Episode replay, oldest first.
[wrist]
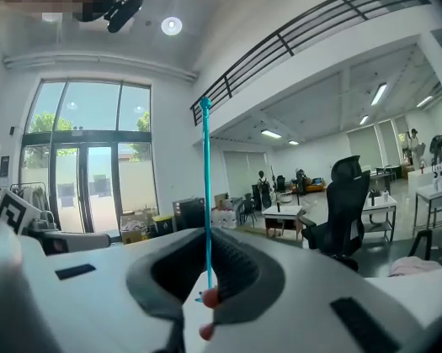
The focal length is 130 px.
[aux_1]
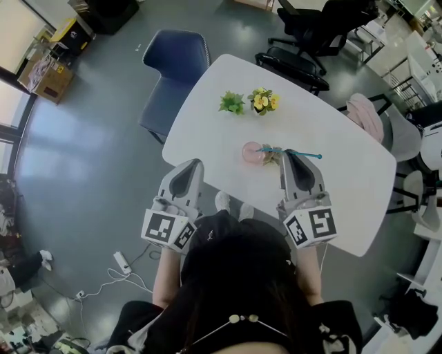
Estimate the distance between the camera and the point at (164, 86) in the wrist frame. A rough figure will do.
Around 3.1 meters.

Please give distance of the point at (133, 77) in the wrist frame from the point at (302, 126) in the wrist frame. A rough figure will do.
That's roughly 5.5 meters.

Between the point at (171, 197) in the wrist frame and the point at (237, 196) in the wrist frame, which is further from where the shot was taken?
The point at (237, 196) in the wrist frame is further away.

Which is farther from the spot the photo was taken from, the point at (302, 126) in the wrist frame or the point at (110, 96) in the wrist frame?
The point at (302, 126) in the wrist frame lies farther out.

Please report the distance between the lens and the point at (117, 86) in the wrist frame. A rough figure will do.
The camera is 2.4 meters from the point at (117, 86) in the wrist frame.

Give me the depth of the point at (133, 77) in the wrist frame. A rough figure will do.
Its depth is about 2.5 meters.

